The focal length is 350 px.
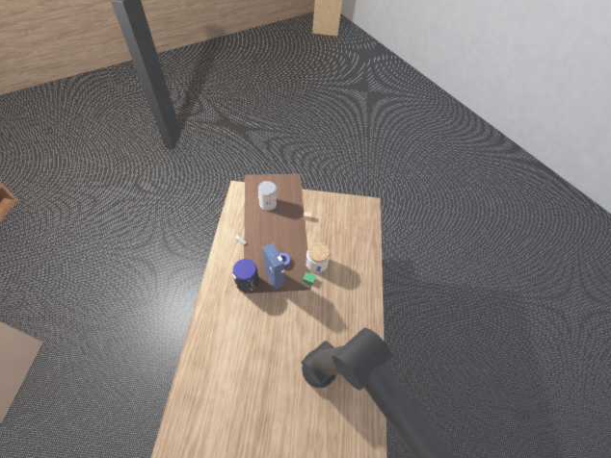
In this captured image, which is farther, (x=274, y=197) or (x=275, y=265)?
(x=274, y=197)

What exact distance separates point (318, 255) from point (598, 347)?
1802 mm

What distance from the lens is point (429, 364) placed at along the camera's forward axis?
181.0cm

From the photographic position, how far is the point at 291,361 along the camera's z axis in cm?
113.8

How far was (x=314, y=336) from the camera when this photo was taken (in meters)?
1.188

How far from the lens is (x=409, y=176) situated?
2538 millimetres

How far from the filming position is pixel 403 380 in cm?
175.8

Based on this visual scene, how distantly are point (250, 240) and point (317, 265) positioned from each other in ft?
0.998

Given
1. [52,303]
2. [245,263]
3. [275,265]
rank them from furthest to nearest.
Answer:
[52,303] > [245,263] > [275,265]

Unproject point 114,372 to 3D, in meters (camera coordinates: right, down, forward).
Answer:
(-0.936, 0.705, 1.697)

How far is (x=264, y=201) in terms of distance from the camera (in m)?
1.414

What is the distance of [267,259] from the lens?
46.14 inches

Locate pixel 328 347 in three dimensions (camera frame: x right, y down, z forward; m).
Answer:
(0.068, 0.355, 1.033)

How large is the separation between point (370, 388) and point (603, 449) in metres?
1.747

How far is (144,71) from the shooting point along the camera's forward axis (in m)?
2.030

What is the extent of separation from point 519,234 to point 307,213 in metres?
1.672

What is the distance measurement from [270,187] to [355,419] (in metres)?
0.876

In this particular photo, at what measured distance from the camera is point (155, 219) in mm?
2198

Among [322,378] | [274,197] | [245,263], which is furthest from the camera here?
[274,197]

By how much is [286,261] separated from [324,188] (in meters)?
1.199

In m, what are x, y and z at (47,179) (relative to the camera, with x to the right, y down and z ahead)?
(-1.724, -0.332, 2.321)

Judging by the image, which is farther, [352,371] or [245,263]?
[245,263]
